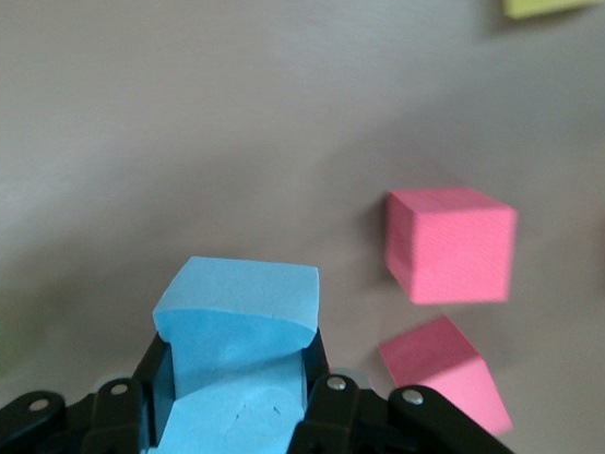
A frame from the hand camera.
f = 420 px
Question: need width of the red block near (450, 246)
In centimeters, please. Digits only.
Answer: 8.3

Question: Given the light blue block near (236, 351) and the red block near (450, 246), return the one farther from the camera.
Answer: red block

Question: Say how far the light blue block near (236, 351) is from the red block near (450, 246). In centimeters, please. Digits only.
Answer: 17.7

